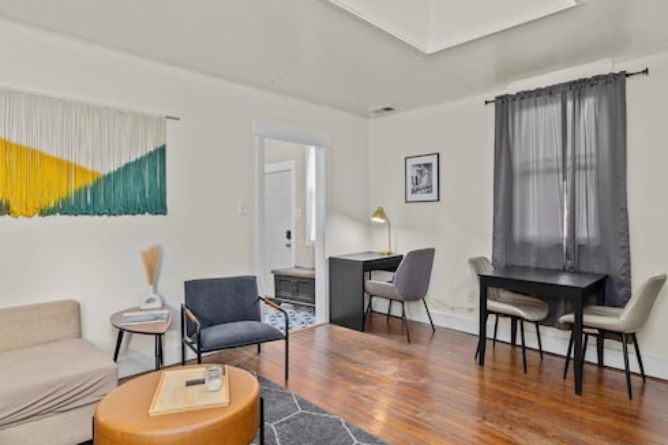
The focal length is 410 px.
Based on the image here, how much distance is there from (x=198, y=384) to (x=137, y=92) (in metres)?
2.38

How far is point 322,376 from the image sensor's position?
10.6 ft

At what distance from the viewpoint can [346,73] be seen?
364 cm

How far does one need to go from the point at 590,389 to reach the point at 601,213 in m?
1.39

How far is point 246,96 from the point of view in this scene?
13.1 ft

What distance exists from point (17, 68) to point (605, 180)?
4.41m

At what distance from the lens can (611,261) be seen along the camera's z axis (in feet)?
11.0

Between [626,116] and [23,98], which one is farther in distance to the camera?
[626,116]

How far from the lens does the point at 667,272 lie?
10.4 ft

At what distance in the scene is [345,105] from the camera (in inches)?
186

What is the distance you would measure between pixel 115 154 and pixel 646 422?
401 centimetres

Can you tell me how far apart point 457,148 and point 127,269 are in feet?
11.3

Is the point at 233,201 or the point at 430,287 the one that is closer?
the point at 233,201

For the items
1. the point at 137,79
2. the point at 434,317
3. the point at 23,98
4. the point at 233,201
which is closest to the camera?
the point at 23,98

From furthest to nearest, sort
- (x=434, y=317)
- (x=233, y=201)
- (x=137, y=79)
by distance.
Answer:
(x=434, y=317)
(x=233, y=201)
(x=137, y=79)

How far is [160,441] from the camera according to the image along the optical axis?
1603 millimetres

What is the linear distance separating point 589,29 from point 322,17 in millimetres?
1820

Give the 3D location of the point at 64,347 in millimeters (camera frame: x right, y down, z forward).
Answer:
(-1676, 776, 2576)

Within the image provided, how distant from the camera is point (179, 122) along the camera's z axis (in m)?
3.53

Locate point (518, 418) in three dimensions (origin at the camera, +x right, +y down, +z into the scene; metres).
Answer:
(1.14, 1.21, 2.55)

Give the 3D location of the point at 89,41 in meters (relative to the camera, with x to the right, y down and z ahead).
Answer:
(-1.76, -1.30, 2.98)

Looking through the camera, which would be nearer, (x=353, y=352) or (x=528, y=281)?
(x=528, y=281)

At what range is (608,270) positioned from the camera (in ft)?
11.1
